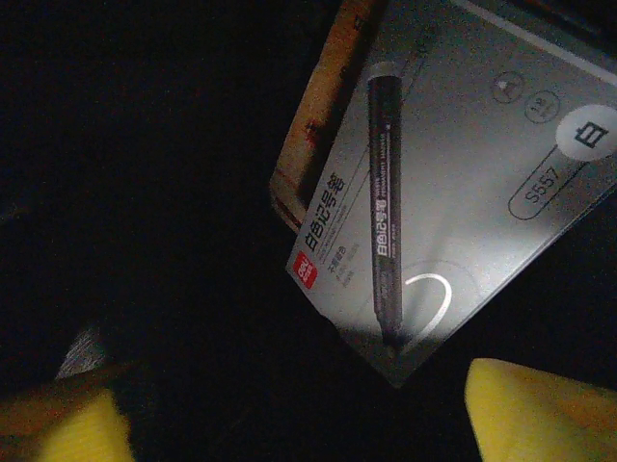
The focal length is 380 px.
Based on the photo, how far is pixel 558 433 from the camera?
0.198 feet

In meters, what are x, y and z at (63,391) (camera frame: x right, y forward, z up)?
(-0.048, 0.073, -0.031)

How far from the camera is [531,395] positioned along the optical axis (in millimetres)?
70

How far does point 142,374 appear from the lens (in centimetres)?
8.8

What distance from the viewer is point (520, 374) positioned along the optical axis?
78 millimetres

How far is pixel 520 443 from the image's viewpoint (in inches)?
2.78

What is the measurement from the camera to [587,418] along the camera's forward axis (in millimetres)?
68

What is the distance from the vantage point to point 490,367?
0.083m

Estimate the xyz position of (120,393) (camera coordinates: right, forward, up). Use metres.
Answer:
(-0.039, 0.078, -0.033)

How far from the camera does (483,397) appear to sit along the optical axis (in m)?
0.085

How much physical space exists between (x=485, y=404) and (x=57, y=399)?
0.088 metres

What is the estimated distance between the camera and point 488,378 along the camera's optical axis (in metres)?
0.082

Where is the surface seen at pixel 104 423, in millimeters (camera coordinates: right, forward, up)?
(-39, 72, -36)
